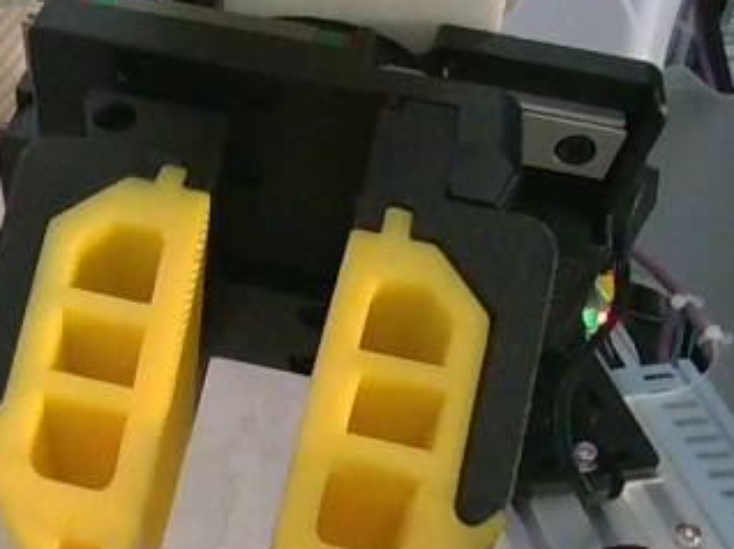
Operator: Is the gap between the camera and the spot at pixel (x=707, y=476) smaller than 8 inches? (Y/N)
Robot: N.
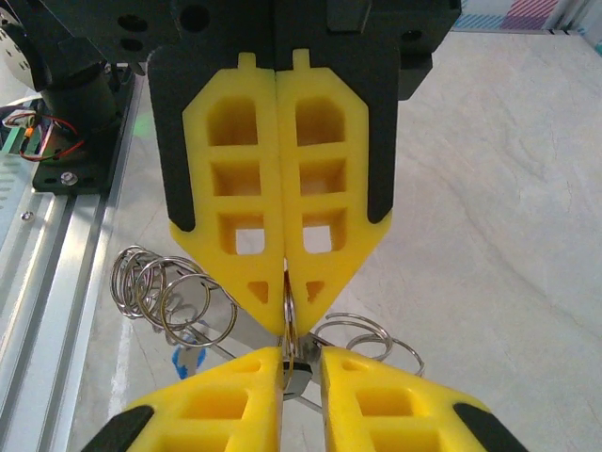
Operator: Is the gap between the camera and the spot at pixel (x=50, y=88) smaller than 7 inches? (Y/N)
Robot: N.
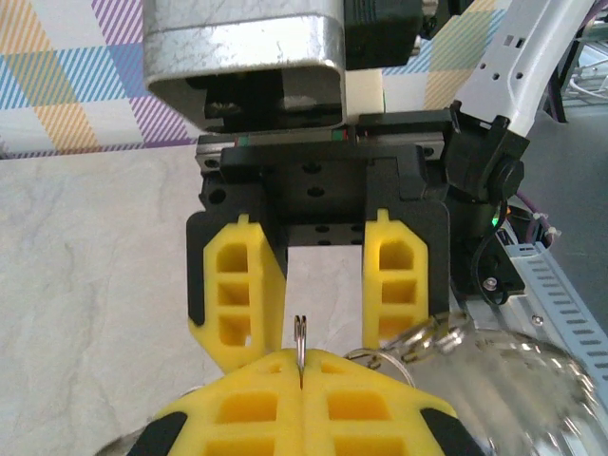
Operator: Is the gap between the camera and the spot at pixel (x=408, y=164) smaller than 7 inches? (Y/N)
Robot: Y.
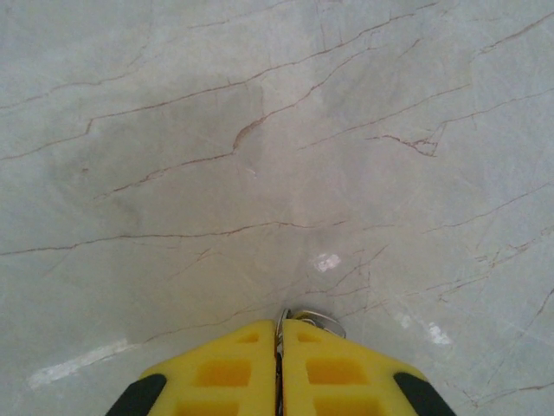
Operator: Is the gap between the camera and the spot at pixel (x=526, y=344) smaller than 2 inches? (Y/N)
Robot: N.
